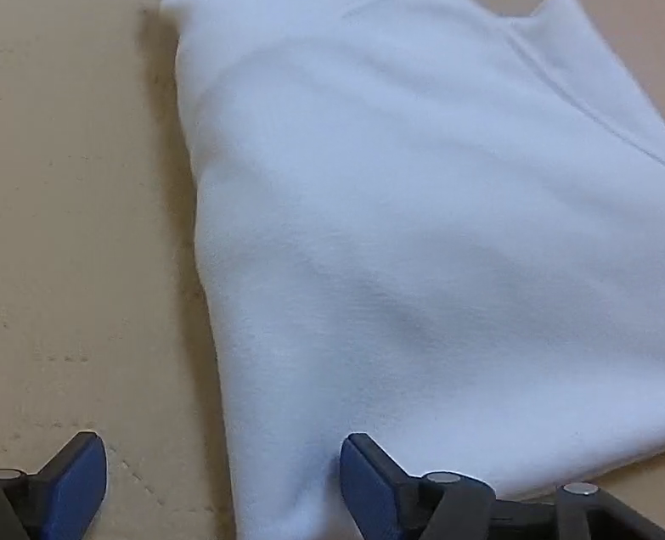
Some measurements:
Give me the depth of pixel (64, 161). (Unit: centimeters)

23.4

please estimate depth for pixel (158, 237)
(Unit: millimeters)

226

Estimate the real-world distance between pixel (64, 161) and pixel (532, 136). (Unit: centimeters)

18.6

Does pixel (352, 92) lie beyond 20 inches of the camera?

no

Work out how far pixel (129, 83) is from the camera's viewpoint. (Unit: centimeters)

27.6

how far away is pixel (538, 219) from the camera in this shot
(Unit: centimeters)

21.6

